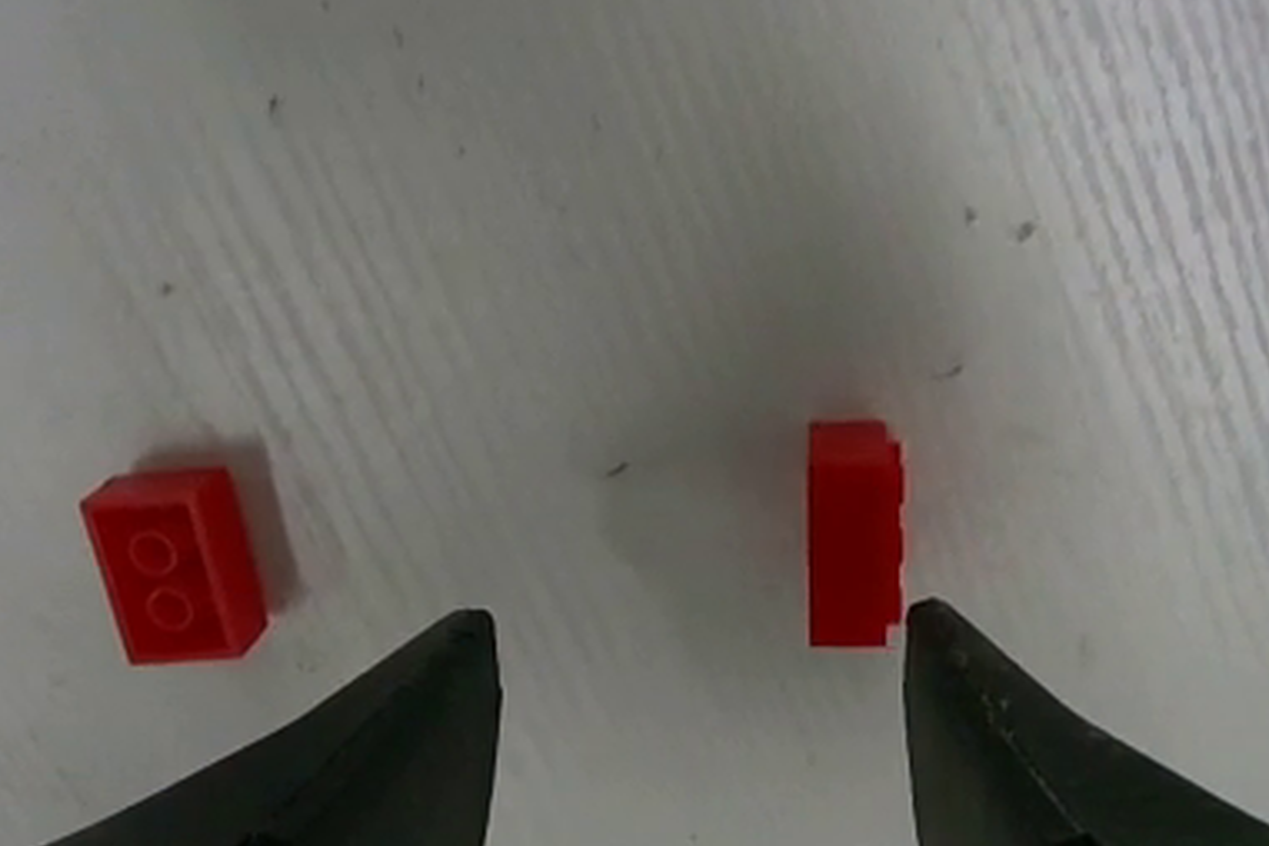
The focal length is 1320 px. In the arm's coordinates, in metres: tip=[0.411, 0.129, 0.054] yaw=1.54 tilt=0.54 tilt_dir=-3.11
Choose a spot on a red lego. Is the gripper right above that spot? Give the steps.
Red lego: at (164, 527)
Going straight down, the gripper lands at: (714, 552)
Error right in the image ≈ -0.068 m
Error up in the image ≈ 0.007 m
Image right, in the arm's axes = (cos(yaw), sin(yaw)) = (cos(1.54), sin(1.54)) = (0.031, 1.000)
Image up, in the arm's axes = (-sin(yaw), cos(yaw)) = (-1.000, 0.031)
Move = error right × image right + error up × image up = -0.068 × (0.031, 1.000) + 0.007 × (-1.000, 0.031) = (-0.009, -0.068) m
New position = tip + move = (0.411, 0.129) + (-0.009, -0.068) = (0.402, 0.061) m
Distance to move = √((-0.009)² + (-0.068)²) = 0.069 m
Lined up (within 0.02 m)? 0.069 ≥ 0.02, so no
